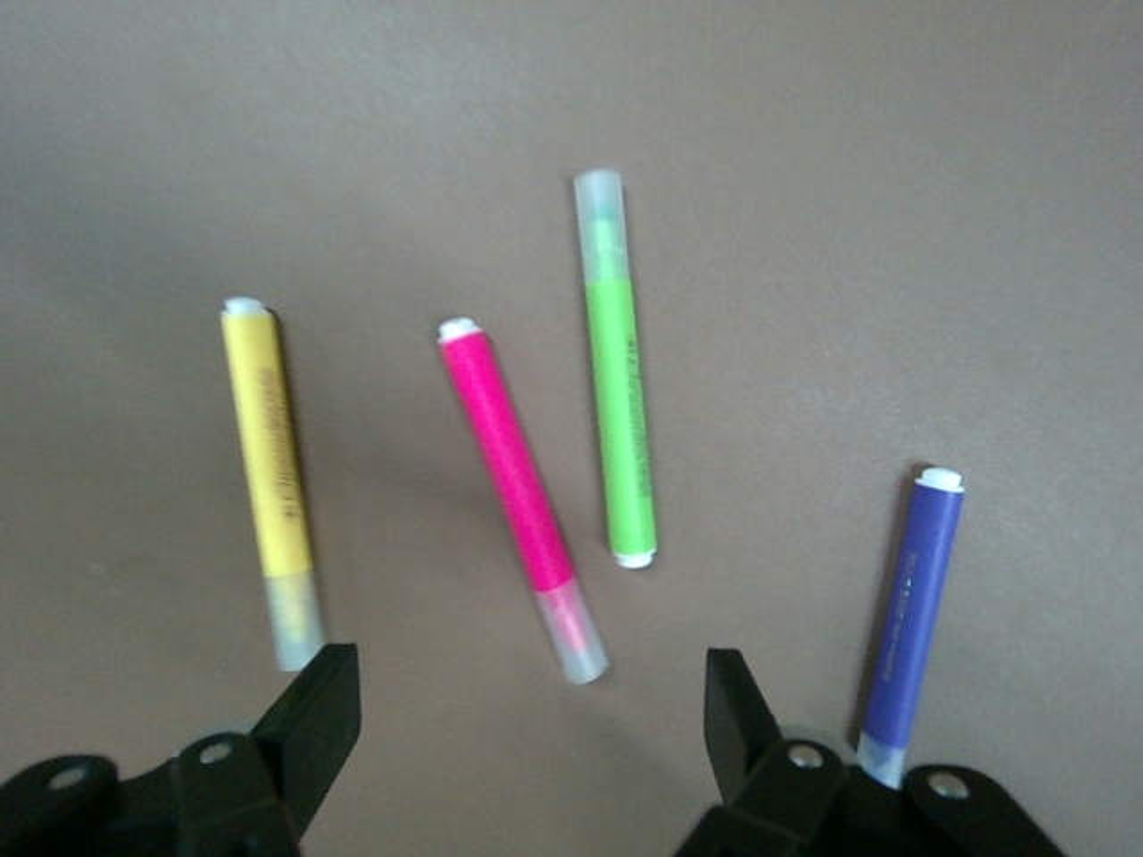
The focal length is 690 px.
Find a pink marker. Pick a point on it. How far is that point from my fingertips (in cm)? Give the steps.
Where the fingertips would meet: at (533, 697), depth ≈ 16.4 cm
Pink marker: at (515, 474), depth ≈ 23.3 cm
Ahead = object depth - fingertip depth = 23.3 - 16.4 = 6.9 cm
Right of the fingertips ≈ -1.0 cm
Down from the fingertips ≈ -5.0 cm
Straight-line distance = sqrt(ahead^2 + right^2 + down^2) = sqrt(6.9^2 + (-1.0)^2 + (-5.0)^2) = 8.6 cm
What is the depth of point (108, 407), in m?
0.250
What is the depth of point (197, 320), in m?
0.245
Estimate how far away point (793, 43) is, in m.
0.222
